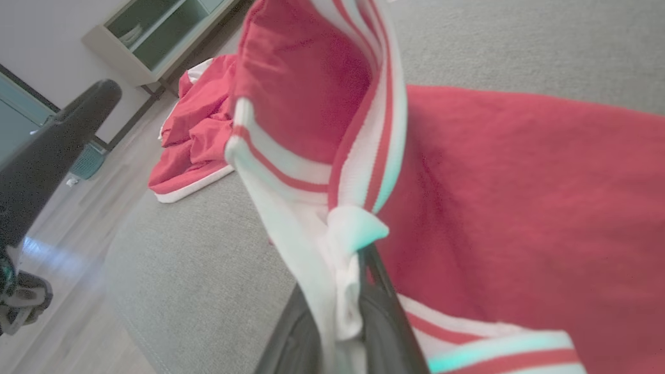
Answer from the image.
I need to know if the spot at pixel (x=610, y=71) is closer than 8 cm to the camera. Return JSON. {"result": false}
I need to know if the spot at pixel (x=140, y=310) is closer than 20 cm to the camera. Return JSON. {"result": false}
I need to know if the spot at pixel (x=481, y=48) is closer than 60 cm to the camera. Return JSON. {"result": true}
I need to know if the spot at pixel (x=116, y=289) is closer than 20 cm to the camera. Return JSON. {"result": false}
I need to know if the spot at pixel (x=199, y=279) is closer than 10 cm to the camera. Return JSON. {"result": false}
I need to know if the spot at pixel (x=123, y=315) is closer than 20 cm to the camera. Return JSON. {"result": false}
